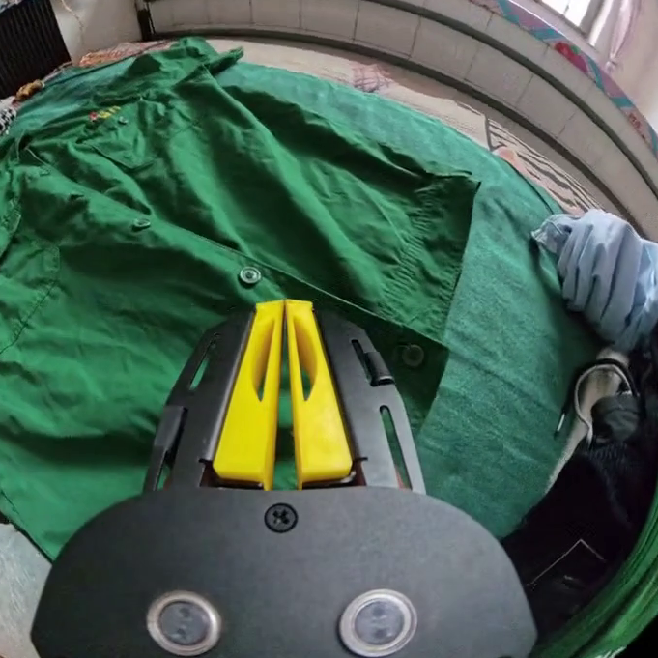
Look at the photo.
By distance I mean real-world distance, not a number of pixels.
What's the as-the-crow-flies distance from pixel (121, 405) to pixel (361, 276)? No need to be exact. Write numbers in words.
=> Two hundred sixty-three millimetres.
What's the as-the-crow-flies distance from pixel (483, 176) to pixel (109, 214)? No need to be exact. Write numbers in words.
=> Five hundred seventy-four millimetres.
What's the as-the-crow-flies distance from pixel (485, 479) to pixel (371, 310)? No need to be exact. Write numbers in words.
=> Two hundred thirty-one millimetres.
